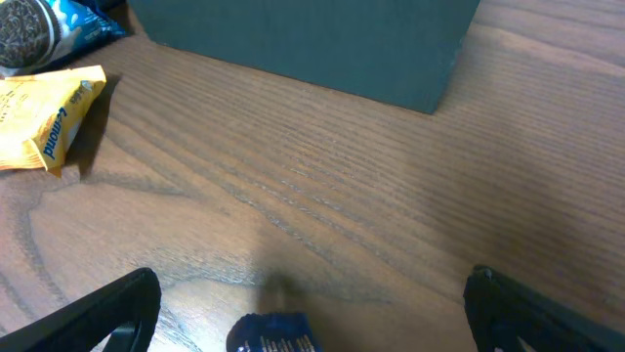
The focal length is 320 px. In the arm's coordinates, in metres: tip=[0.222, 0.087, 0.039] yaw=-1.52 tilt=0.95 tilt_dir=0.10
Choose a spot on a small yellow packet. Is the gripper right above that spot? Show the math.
Small yellow packet: at (46, 99)
Going straight down, the gripper lands at: (317, 311)
Gap right in the picture ≈ -0.150 m
Gap up in the picture ≈ 0.107 m
Picture right, in the arm's axes = (cos(yaw), sin(yaw)) = (cos(-1.52), sin(-1.52)) = (0.051, -0.999)
Picture up, in the arm's axes = (-sin(yaw), cos(yaw)) = (0.999, 0.051)
Move = gap right × picture right + gap up × picture up = -0.150 × (0.051, -0.999) + 0.107 × (0.999, 0.051) = (0.099, 0.155) m
Goal = tip + move = (0.222, 0.087) + (0.099, 0.155) = (0.321, 0.242) m
Distance to move = √(0.099² + 0.155²) = 0.184 m
Lined up (within 0.02 m)? 0.184 ≥ 0.02, so no
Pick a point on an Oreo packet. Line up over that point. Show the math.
Oreo packet: at (51, 28)
Going straight down, the gripper lands at: (317, 311)
Gap right in the picture ≈ -0.168 m
Gap up in the picture ≈ 0.164 m
Picture right, in the arm's axes = (cos(yaw), sin(yaw)) = (cos(-1.52), sin(-1.52)) = (0.051, -0.999)
Picture up, in the arm's axes = (-sin(yaw), cos(yaw)) = (0.999, 0.051)
Move = gap right × picture right + gap up × picture up = -0.168 × (0.051, -0.999) + 0.164 × (0.999, 0.051) = (0.155, 0.176) m
Goal = tip + move = (0.222, 0.087) + (0.155, 0.176) = (0.377, 0.263) m
Distance to move = √(0.155² + 0.176²) = 0.235 m
Lined up before the move (within 0.02 m)? 0.235 ≥ 0.02, so no
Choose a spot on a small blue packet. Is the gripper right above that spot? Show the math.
Small blue packet: at (276, 331)
Going straight down, the gripper lands at: (317, 311)
Gap right in the picture ≈ -0.014 m
Gap up in the picture ≈ -0.009 m
Picture right, in the arm's axes = (cos(yaw), sin(yaw)) = (cos(-1.52), sin(-1.52)) = (0.051, -0.999)
Picture up, in the arm's axes = (-sin(yaw), cos(yaw)) = (0.999, 0.051)
Move = gap right × picture right + gap up × picture up = -0.014 × (0.051, -0.999) + (-0.009) × (0.999, 0.051) = (-0.010, 0.014) m
Goal = tip + move = (0.222, 0.087) + (-0.010, 0.014) = (0.212, 0.101) m
Distance to move = √((-0.010)² + 0.014²) = 0.017 m
Lined up (within 0.02 m)? 0.017 < 0.02, so yes
